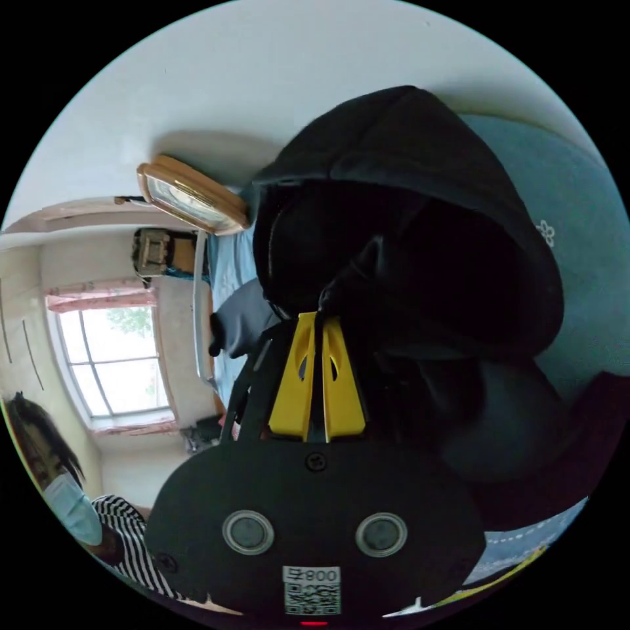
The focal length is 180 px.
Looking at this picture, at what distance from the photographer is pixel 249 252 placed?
470 mm

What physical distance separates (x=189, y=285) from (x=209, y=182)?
2.311m

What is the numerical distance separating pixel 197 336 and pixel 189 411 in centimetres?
290.7

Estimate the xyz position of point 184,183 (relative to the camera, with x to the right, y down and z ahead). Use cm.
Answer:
(-29.8, -30.5, 27.7)

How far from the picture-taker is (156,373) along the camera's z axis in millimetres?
2177

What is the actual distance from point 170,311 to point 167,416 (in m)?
1.965

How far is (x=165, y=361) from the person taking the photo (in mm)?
2154

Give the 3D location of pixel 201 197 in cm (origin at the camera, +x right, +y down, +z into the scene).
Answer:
(-27.2, -28.5, 32.3)

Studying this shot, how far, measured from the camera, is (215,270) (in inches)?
28.32

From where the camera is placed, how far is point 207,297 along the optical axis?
89.29 inches

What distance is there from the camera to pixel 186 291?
211.2 cm

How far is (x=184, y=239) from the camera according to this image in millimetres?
1511

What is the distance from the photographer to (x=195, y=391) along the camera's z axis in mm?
2581

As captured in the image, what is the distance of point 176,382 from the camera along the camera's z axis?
7.655 ft

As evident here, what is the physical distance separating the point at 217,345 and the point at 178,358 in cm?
243.1

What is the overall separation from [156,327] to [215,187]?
258.3cm

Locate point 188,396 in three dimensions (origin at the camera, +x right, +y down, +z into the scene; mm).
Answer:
(-2178, 1262, 2502)
